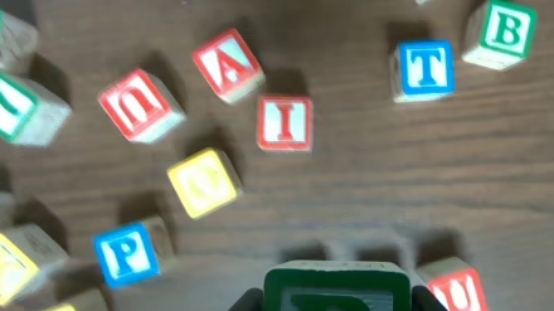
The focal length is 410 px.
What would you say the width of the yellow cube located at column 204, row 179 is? 3.3 cm
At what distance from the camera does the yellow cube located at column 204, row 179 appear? 23.0 cm
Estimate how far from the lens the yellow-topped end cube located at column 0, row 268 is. 22.5 cm
